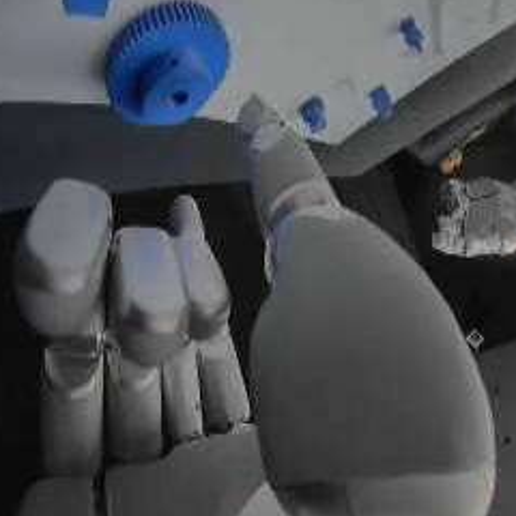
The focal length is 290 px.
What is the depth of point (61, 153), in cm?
15.7
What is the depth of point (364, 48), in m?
0.19
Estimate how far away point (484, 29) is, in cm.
20.1
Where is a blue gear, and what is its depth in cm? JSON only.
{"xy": [168, 59], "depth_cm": 10.7}
